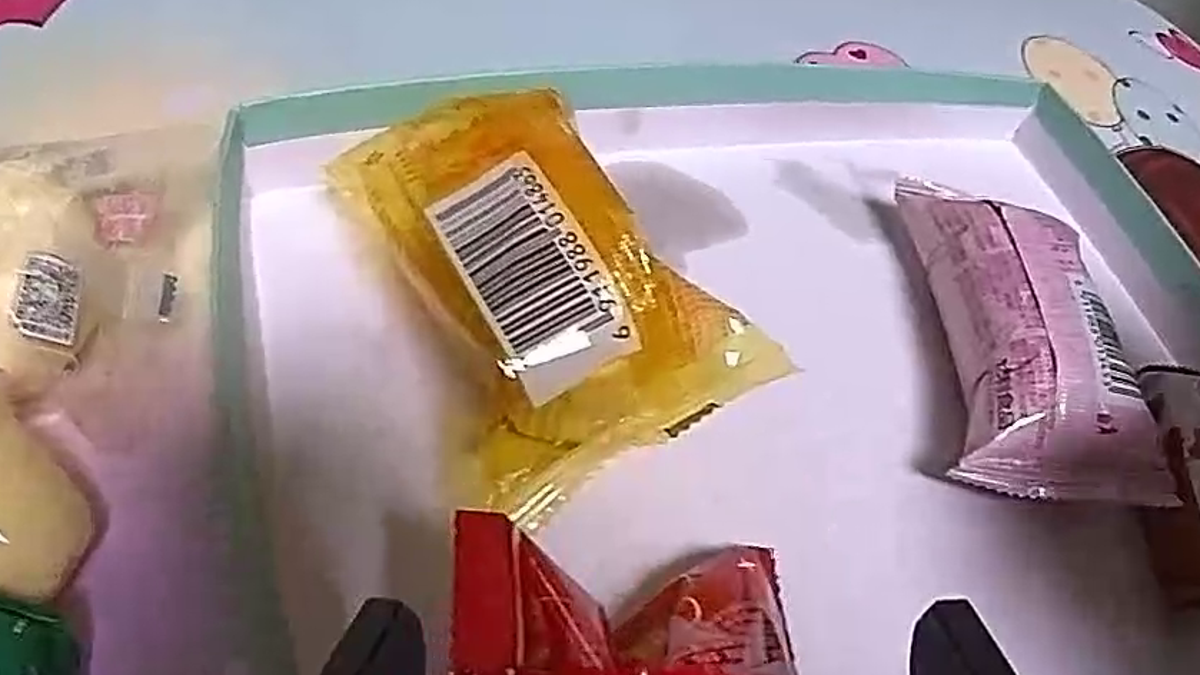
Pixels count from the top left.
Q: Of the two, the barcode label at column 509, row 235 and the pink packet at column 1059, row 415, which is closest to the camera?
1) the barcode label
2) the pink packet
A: 1)
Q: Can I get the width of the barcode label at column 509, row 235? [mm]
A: 24 millimeters
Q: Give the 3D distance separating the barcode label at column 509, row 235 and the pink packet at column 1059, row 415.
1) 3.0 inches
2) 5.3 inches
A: 2)
